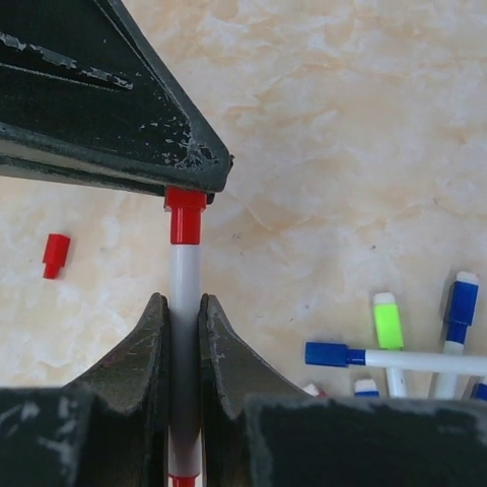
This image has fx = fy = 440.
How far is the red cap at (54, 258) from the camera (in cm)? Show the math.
Real span: about 3.3 cm
Opposite edges: (50, 278), (60, 234)
Span in the image = sqrt((60 - 50)^2 + (278 - 234)^2) = 45 px
Depth = focal length * real span / span in the image = 440 * 3.3 / 45 = 32.3 cm
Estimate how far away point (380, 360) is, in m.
0.233
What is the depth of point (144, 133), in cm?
11.8
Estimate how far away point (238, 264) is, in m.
0.291
